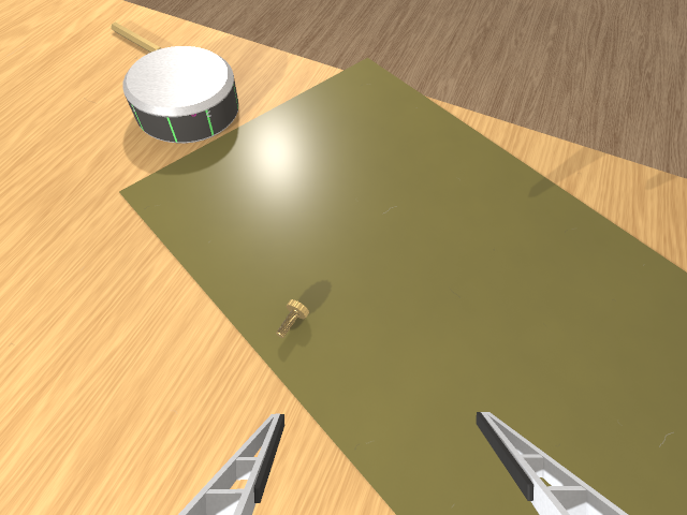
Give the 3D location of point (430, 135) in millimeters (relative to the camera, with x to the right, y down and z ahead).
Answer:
(75, -104, 367)

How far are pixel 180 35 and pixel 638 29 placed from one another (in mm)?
2041

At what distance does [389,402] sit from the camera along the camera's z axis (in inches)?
9.75

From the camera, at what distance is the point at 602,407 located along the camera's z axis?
0.25 m

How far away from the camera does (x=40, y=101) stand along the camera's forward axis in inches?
14.35

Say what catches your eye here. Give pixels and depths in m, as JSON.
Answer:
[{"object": "bolt", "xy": [291, 318], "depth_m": 0.262}, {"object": "can", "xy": [181, 93], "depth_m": 0.327}]

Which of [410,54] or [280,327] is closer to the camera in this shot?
[280,327]

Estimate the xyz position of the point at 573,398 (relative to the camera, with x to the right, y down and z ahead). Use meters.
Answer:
(0.136, 0.084, 0.255)

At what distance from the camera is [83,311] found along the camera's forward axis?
26.8cm

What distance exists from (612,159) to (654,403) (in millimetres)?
207

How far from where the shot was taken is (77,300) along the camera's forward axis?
0.27 meters

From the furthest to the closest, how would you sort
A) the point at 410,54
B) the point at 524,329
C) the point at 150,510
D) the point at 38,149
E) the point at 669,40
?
the point at 669,40
the point at 410,54
the point at 38,149
the point at 524,329
the point at 150,510

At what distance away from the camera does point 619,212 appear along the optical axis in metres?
0.33

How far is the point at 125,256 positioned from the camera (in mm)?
290

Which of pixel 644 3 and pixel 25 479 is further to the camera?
pixel 644 3

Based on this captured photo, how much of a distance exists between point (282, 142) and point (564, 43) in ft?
5.81

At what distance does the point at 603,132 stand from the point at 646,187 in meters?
1.28

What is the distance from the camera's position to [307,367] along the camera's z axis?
0.840 feet
